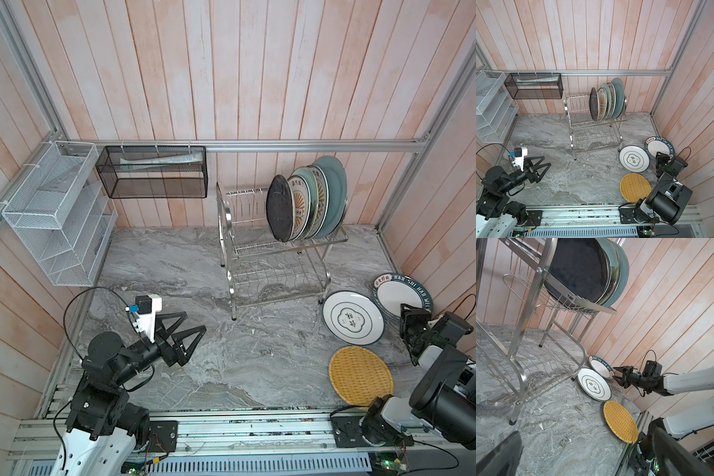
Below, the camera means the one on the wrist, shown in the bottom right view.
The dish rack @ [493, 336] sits 32.0 cm from the gripper's fingertips.
